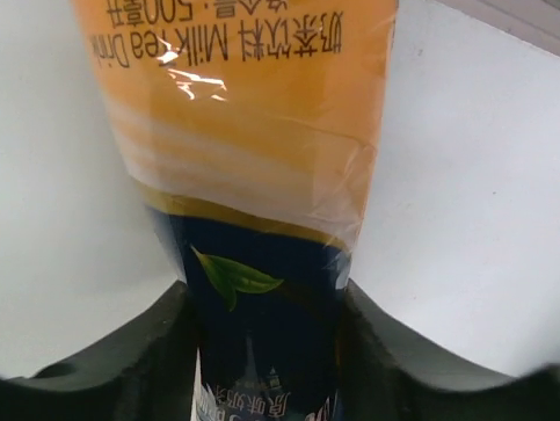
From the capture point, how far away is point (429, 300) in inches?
9.53

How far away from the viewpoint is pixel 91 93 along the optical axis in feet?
0.398

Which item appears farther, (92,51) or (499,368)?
(499,368)

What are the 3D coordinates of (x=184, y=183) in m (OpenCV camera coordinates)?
(-0.021, -0.006, 0.100)

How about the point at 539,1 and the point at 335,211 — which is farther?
the point at 539,1

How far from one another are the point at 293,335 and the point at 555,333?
1.059ft

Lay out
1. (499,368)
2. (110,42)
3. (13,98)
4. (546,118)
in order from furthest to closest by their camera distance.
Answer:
1. (499,368)
2. (546,118)
3. (13,98)
4. (110,42)

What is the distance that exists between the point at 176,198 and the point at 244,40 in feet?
0.123

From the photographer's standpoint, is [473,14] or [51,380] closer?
[51,380]

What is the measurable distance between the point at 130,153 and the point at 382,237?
5.07 inches

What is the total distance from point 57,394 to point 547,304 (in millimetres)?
348

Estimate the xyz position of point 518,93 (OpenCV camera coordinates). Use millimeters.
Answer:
(109, -53, 209)

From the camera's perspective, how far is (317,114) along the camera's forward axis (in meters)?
0.094

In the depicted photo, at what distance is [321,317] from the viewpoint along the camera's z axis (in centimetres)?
11.5

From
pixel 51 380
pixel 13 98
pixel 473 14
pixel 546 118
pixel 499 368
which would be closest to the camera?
pixel 51 380

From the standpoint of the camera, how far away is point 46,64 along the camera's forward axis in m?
0.114

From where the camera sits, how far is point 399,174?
19.2cm

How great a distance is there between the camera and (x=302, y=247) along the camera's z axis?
105 millimetres

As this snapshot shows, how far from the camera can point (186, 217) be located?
0.340 ft

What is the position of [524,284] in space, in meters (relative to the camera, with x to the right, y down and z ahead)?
(0.157, 0.048, 0.288)

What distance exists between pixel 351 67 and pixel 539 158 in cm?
18.9

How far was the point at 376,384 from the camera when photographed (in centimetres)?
8.2

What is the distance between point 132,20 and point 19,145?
0.178 feet
